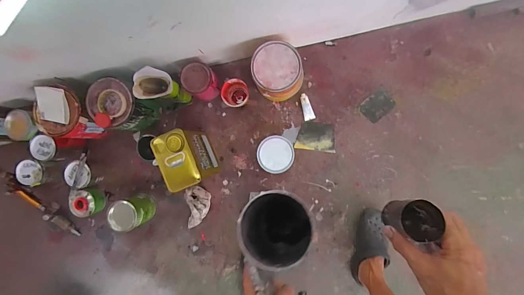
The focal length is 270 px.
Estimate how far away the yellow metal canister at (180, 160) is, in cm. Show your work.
Edge pixels: (172, 129), (197, 184)
Physical size ≈ 19.9 cm
Size in pixels = sqrt((197 - 172)^2 + (184 - 129)^2) = 60 px
Distance = focal length * physical size / size in pixels = 270 * 19.9 / 60 = 89.5 cm
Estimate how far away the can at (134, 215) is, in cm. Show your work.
Edge pixels: (107, 220), (156, 205)
Physical size ≈ 18.5 cm
Size in pixels = sqrt((156 - 107)^2 + (220 - 205)^2) = 51 px
Distance = focal length * physical size / size in pixels = 270 * 18.5 / 51 = 97.9 cm
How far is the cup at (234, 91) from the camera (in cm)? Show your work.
Edge pixels: (234, 78), (234, 107)
Physical size ≈ 10.6 cm
Size in pixels = 107 - 78 = 29 px
Distance = focal length * physical size / size in pixels = 270 * 10.6 / 29 = 98.7 cm
